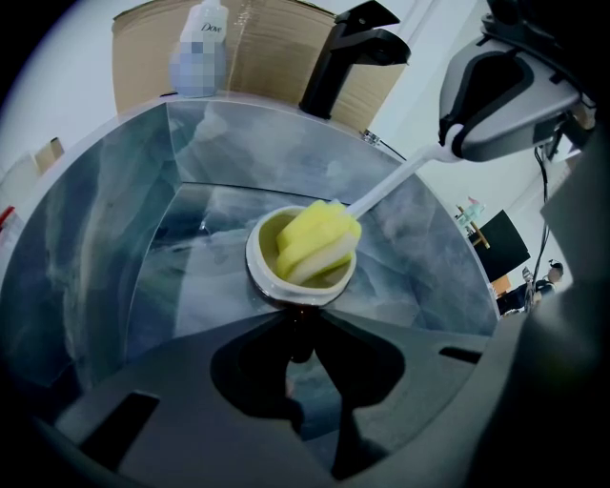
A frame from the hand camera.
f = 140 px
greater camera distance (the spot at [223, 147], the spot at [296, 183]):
the spot at [296, 183]
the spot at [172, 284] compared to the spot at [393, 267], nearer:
the spot at [172, 284]
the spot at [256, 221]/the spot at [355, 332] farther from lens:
the spot at [256, 221]
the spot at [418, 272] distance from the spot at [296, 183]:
272 millimetres
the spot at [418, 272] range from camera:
218 millimetres
